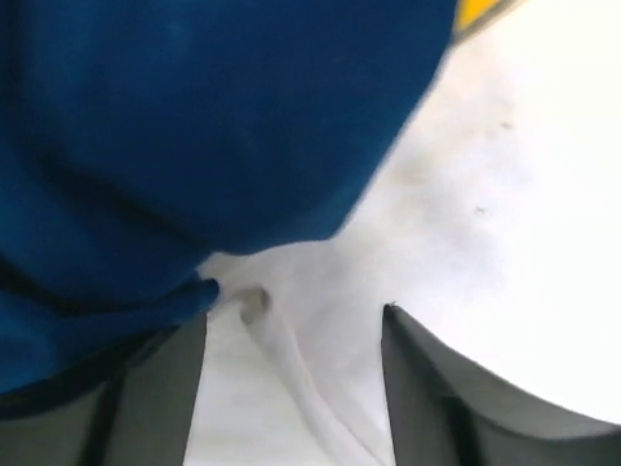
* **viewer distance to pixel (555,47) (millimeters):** 197
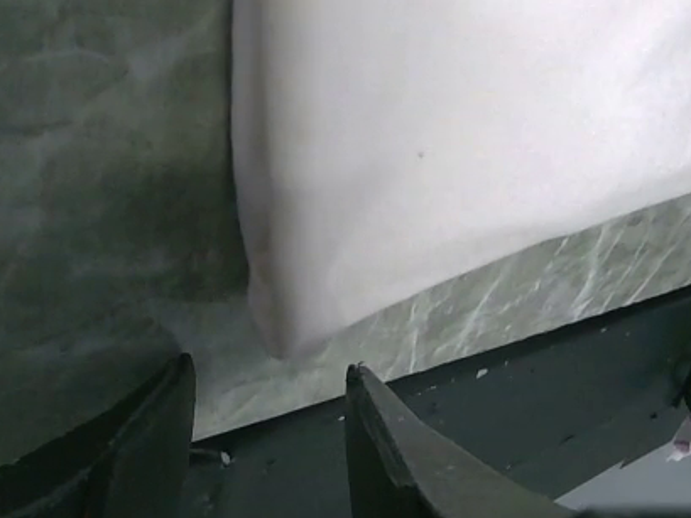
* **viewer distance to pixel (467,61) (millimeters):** 140
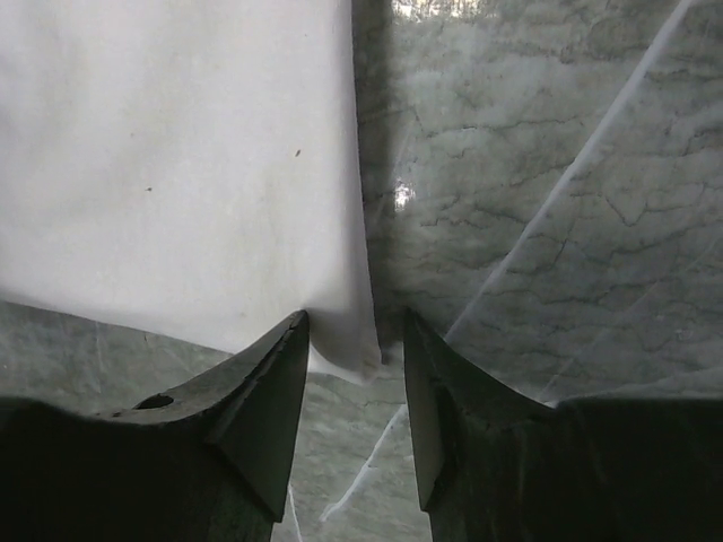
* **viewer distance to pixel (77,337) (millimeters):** 245
